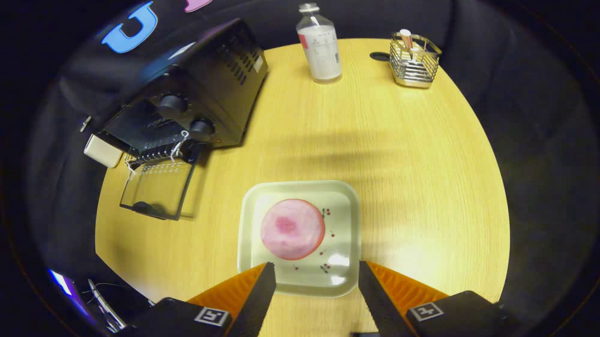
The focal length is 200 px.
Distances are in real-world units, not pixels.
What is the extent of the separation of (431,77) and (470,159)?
18.4cm

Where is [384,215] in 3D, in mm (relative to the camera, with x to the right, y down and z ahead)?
(101, 63, 211)

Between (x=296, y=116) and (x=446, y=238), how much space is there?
0.30 meters

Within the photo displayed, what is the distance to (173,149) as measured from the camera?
0.28 meters

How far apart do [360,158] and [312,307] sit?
23.3cm

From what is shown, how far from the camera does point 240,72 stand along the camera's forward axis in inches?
10.94

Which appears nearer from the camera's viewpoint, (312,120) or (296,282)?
(296,282)

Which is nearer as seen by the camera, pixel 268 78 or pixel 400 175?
pixel 400 175

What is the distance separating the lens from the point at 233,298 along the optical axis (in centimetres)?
8.1

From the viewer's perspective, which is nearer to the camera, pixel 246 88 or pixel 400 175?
pixel 400 175

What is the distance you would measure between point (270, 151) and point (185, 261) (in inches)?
10.41

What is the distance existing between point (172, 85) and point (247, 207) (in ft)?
0.68

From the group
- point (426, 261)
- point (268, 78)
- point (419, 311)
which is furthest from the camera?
point (268, 78)

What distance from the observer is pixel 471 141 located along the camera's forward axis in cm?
21.0

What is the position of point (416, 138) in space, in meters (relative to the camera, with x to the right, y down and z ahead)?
(0.163, -0.054, 0.241)

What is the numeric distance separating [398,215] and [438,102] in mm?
235

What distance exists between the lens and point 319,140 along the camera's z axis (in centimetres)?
28.6

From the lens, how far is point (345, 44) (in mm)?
406

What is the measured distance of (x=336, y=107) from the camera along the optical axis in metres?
0.31

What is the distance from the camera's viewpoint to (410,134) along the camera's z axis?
9.70 inches

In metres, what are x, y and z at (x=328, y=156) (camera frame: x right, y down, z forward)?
(0.039, -0.019, 0.269)

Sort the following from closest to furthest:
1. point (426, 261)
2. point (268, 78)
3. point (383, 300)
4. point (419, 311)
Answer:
point (419, 311) → point (383, 300) → point (426, 261) → point (268, 78)

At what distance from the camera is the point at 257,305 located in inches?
3.39
